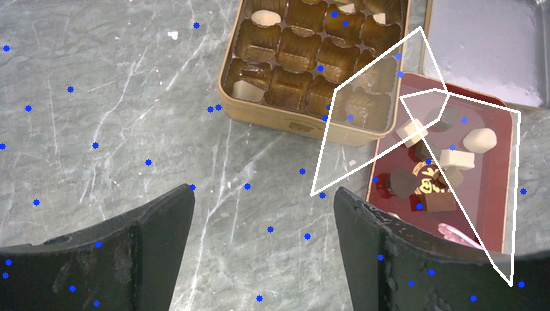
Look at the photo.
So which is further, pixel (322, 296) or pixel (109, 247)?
Pixel (322, 296)

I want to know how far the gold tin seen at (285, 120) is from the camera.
Approx. 0.291 m

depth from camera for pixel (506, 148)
Approx. 0.337 m

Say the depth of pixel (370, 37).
Approx. 0.318 m

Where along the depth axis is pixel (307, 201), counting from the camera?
Approx. 0.316 m

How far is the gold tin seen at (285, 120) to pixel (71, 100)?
Approx. 0.236 m

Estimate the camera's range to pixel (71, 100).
Approx. 0.304 m

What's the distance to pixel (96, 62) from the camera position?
Approx. 0.314 m

